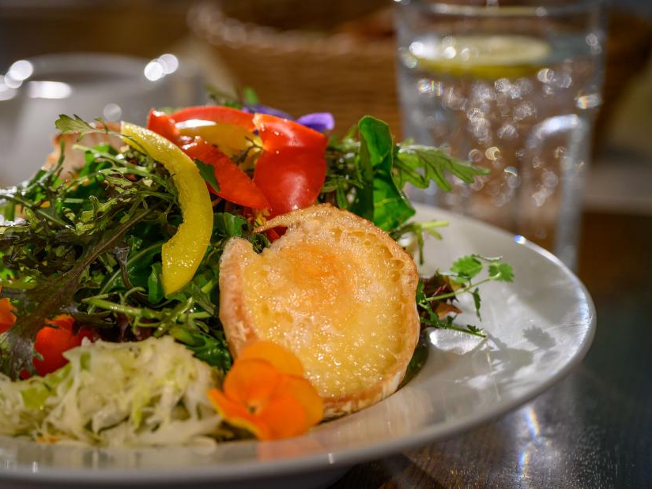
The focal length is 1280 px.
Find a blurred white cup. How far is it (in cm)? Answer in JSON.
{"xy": [69, 95], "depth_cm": 57.5}
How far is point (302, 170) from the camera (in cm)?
38.7
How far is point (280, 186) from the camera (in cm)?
38.4
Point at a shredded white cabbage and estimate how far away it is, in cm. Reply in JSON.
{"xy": [106, 397], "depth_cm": 33.1}
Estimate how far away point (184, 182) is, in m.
0.367
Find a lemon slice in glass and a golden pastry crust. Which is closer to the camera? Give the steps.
Lemon slice in glass: at (483, 55), depth ≈ 59.2 cm
Golden pastry crust: at (326, 303), depth ≈ 34.7 cm
Compare the depths: 34.7 < 59.2
Answer: golden pastry crust
